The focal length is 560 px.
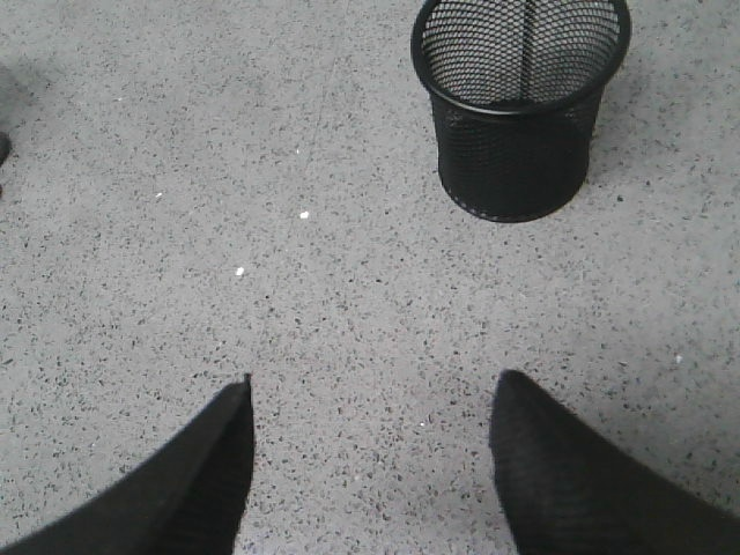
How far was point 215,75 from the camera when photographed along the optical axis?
39.8cm

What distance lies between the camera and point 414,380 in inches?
11.09

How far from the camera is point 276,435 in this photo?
11.18 inches

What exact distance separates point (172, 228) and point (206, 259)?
0.034 metres

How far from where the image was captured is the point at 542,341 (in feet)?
0.912

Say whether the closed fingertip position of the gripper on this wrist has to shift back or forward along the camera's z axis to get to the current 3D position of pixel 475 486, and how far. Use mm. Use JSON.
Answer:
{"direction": "forward", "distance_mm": 140}

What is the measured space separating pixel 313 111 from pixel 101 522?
32.7 cm

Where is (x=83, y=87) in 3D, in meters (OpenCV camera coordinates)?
(-0.212, -0.130, 0.417)

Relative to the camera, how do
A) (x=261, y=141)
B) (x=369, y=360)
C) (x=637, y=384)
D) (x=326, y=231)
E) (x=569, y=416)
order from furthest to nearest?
1. (x=261, y=141)
2. (x=326, y=231)
3. (x=369, y=360)
4. (x=637, y=384)
5. (x=569, y=416)

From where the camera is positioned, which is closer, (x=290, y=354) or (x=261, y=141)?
(x=290, y=354)

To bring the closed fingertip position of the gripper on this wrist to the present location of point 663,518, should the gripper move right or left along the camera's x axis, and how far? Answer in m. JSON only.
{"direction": "right", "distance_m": 0.032}

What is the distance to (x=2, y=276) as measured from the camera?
1.171ft

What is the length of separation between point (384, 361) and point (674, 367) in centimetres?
13.5

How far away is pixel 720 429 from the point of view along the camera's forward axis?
0.248 m

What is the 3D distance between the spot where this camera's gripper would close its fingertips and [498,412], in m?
0.025

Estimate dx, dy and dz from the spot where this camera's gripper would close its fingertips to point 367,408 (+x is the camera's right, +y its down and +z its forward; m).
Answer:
(-0.004, 0.039, 0.164)

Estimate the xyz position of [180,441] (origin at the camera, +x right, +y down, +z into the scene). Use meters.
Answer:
(-0.030, 0.027, 0.089)

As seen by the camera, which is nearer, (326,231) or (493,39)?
(493,39)

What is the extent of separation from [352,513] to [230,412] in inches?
7.38

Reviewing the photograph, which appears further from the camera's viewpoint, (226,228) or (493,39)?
(226,228)

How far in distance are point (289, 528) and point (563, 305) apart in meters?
0.169

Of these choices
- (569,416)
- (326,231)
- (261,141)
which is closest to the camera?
(569,416)

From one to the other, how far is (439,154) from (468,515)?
177mm

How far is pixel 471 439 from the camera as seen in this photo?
0.265m

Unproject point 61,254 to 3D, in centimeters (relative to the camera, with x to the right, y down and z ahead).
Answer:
(-19.5, -0.7, 35.6)

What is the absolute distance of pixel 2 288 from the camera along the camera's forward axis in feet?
1.158

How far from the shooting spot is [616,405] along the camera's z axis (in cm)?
26.0
